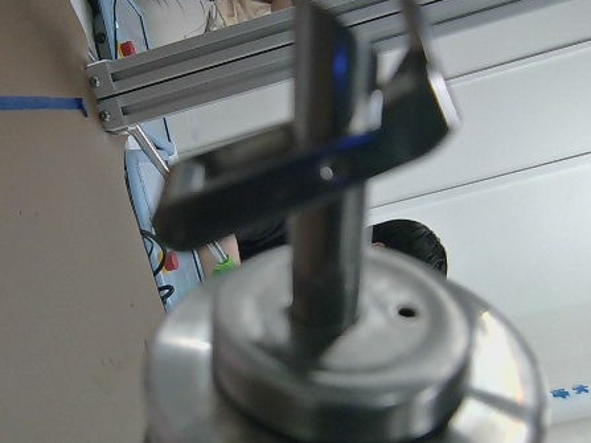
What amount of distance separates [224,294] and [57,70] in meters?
0.418

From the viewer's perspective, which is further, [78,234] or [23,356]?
[78,234]

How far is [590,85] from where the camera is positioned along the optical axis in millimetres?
2415

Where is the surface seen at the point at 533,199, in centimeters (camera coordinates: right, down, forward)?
(94.7, -9.0, 250.8)

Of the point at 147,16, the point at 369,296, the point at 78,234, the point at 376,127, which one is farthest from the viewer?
the point at 147,16

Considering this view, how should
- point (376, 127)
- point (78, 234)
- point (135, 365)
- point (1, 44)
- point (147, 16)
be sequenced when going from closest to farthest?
point (376, 127) → point (1, 44) → point (78, 234) → point (135, 365) → point (147, 16)

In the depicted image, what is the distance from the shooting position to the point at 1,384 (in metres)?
0.328

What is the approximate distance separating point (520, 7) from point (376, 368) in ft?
1.616

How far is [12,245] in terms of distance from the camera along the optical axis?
0.373 metres

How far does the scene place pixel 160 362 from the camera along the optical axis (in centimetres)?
15.2

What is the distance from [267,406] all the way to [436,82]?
0.079 m

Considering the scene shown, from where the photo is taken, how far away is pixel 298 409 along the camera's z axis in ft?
0.422

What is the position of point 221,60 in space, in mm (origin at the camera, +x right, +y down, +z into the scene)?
(-67, -146, 550)

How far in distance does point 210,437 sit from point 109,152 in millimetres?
478

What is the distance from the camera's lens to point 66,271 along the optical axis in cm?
43.5

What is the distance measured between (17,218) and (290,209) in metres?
0.307

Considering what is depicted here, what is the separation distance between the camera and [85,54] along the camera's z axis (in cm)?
57.2

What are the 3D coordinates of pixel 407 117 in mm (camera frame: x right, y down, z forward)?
(24, -22, 132)

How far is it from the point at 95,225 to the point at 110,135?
0.364 feet

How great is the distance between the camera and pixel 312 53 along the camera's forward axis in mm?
129

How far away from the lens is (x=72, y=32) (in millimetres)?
557

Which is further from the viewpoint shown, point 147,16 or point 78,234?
point 147,16

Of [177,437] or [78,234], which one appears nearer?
[177,437]
